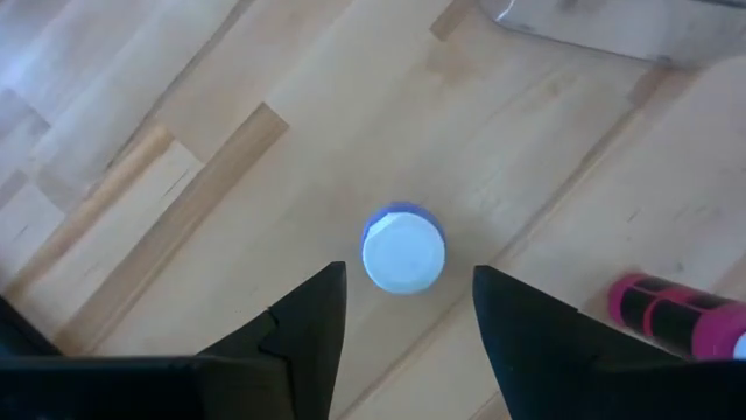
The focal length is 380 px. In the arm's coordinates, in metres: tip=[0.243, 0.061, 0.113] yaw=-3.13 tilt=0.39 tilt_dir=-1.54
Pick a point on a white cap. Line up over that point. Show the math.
White cap: at (402, 243)
Spot straight below the gripper: (407, 273)
Offset right in the image ≈ -0.002 m
Offset up in the image ≈ 0.010 m
Image right, in the arm's axes = (cos(yaw), sin(yaw)) = (cos(-3.13), sin(-3.13)) = (-1.000, -0.012)
Image up, in the arm's axes = (-sin(yaw), cos(yaw)) = (0.012, -1.000)
Move = offset right × image right + offset up × image up = -0.002 × (-1.000, -0.012) + 0.010 × (0.012, -1.000) = (0.002, -0.010) m
Target = tip + move = (0.243, 0.061) + (0.002, -0.010) = (0.245, 0.051) m
Distance to move = √(0.002² + (-0.010)²) = 0.010 m
Lined up already (within 0.02 m)? 0.010 < 0.02, so yes
